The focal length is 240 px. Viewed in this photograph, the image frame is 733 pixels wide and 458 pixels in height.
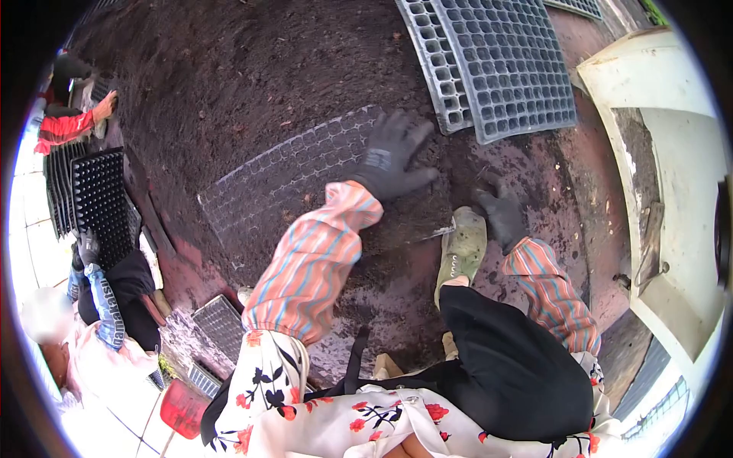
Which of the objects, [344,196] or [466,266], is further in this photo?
[466,266]

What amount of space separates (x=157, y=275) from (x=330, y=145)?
33.41 inches

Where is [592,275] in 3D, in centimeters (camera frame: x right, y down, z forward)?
(64.7, 12.5, 46.3)

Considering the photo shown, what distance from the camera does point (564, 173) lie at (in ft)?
1.279

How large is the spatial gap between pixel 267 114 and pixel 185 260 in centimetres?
56.5

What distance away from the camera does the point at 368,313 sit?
22.44 inches

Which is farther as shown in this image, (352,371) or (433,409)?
(352,371)

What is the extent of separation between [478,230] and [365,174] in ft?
0.800

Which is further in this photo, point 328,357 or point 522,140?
point 328,357

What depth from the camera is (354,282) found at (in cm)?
53.7

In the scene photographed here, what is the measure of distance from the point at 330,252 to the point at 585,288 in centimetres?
72.4

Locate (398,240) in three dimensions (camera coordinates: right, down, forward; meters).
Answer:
(0.047, 0.013, 0.444)

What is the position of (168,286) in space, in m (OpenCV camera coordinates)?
(-0.806, 0.209, 0.648)

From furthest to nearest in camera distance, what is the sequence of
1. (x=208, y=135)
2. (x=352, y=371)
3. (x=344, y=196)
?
(x=208, y=135) → (x=352, y=371) → (x=344, y=196)

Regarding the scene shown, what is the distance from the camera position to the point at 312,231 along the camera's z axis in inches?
12.19

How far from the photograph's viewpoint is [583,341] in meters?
0.199

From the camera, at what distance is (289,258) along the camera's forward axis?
0.273 m

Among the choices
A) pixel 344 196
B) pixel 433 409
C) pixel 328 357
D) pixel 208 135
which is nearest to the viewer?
pixel 433 409

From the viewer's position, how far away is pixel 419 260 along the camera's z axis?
0.506 metres

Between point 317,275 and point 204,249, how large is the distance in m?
0.501

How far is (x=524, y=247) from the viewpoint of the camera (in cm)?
29.6

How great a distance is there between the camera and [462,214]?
427mm

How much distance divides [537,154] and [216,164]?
0.705m
